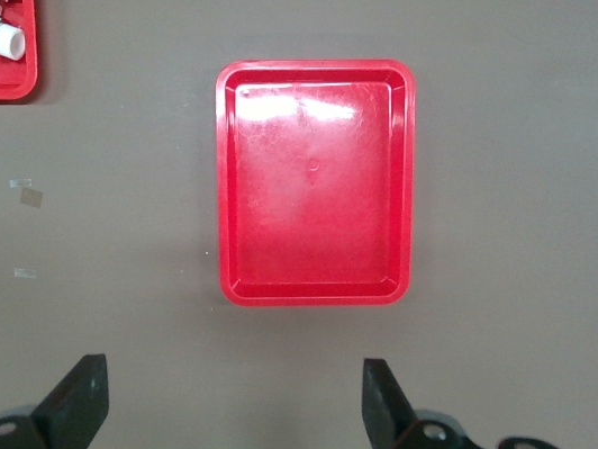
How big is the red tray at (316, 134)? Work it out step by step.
Actual size ≈ 32.9 cm
Opposite edges: (314, 61), (317, 304)
Size in the image = √((317 - 314)² + (304 - 61)²) = 243 px
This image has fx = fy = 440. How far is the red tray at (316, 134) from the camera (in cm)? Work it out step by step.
Distance from the camera = focal length · actual size / size in the image = 440 · 32.9 / 243 = 59.6 cm
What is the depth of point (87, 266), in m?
0.63
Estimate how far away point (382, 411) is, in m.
0.12
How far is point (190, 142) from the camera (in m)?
0.61
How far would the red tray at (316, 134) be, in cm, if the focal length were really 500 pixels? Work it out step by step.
Distance from the camera = focal length · actual size / size in the image = 500 · 32.9 / 243 = 67.7 cm
